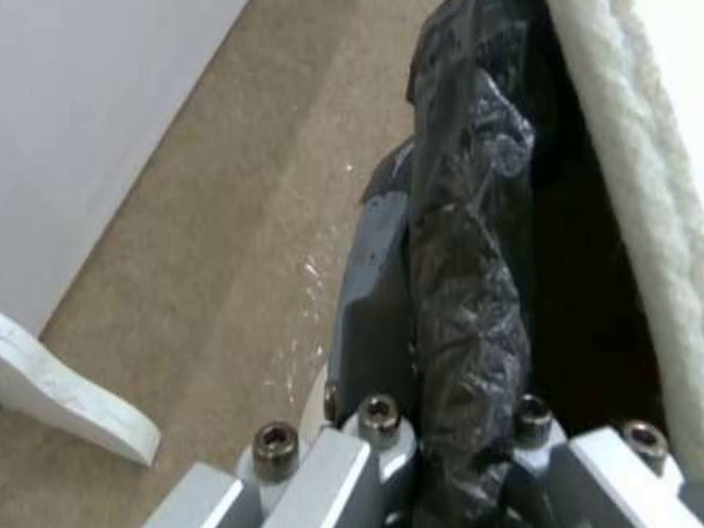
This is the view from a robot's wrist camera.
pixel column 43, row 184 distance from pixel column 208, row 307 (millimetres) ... 178
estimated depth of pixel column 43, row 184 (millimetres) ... 453
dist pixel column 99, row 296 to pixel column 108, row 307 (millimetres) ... 14
